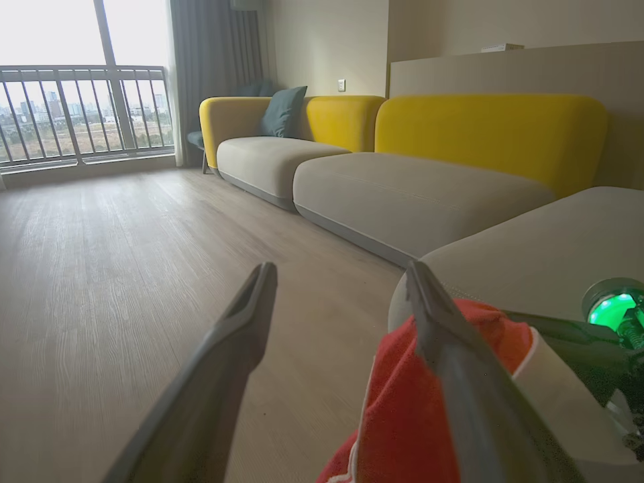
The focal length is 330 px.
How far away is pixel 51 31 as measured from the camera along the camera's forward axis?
273.4 centimetres

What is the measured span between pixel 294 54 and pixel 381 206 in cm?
241.1

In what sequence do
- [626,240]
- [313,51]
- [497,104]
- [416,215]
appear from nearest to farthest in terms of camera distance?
[626,240], [416,215], [497,104], [313,51]

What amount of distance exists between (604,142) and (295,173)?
1400 mm

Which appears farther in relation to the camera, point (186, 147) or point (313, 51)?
point (186, 147)

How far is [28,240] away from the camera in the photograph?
177.6 cm

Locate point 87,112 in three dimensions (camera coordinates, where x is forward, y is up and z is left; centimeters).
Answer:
(304.8, 116.8, 211.4)

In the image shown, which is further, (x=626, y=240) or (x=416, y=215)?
(x=416, y=215)

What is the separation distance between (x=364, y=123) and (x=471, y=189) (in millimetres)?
1134

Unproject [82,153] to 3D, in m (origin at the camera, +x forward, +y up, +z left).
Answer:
(3.126, 0.813, 2.194)

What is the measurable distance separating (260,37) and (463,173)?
3.06 m

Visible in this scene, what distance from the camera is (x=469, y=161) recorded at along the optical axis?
1469mm

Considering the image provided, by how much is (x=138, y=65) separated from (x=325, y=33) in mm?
1829

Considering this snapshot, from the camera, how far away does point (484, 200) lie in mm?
985

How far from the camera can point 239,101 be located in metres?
2.68

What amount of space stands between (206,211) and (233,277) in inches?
35.56

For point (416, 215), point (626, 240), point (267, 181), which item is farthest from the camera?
point (267, 181)

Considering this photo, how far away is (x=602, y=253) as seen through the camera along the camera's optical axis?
568 mm

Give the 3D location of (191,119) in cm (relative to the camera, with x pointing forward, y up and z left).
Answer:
(331.8, 121.5, 129.0)

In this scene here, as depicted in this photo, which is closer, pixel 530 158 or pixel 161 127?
pixel 530 158

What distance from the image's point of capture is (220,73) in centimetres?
329.6

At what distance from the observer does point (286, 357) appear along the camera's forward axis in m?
0.92

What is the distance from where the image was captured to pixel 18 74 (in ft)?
8.88
